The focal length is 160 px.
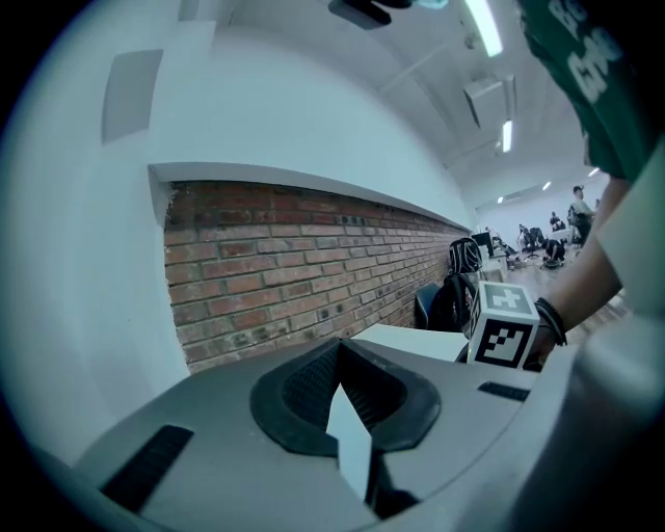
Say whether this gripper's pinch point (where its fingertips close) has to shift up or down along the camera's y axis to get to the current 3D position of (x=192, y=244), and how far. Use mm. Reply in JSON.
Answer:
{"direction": "up", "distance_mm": 110}

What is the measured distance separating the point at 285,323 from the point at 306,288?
0.155 m

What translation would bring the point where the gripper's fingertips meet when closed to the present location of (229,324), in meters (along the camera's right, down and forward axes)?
(-0.341, 0.144, 0.315)

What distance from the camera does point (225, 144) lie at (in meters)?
0.356

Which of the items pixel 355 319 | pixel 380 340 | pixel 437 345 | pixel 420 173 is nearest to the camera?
pixel 437 345

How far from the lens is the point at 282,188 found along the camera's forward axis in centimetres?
61.9

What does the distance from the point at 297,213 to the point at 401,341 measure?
2.219 ft

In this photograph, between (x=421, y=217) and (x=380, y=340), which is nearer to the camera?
(x=380, y=340)

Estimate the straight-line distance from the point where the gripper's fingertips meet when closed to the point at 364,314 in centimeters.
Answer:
69.5

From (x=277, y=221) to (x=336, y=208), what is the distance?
1.054ft

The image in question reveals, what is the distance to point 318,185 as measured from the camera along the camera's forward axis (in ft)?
2.056

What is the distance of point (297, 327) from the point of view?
55.5 centimetres

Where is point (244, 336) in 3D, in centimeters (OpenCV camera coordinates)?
(-29.2, 24.1, 44.5)

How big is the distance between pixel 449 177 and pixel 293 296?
3.707 metres

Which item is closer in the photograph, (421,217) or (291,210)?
(291,210)

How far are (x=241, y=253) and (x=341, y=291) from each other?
0.439 meters

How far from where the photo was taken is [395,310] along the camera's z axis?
0.916 meters

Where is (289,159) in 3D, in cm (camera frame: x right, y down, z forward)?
(-15.8, -36.2, 48.4)

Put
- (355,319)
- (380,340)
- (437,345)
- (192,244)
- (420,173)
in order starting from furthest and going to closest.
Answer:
1. (420,173)
2. (355,319)
3. (380,340)
4. (437,345)
5. (192,244)

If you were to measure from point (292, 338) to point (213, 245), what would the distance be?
0.423 metres

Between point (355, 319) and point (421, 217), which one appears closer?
point (355, 319)

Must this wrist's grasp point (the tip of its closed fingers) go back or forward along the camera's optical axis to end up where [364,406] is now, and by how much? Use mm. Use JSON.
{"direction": "back", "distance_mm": 33}

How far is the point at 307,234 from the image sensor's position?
2.147 feet

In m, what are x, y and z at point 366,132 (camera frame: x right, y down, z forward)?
(0.207, -0.850, 0.845)

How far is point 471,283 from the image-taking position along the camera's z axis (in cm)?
86.6

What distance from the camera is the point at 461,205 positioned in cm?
275.4

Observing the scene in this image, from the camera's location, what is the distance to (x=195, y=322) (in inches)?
14.49
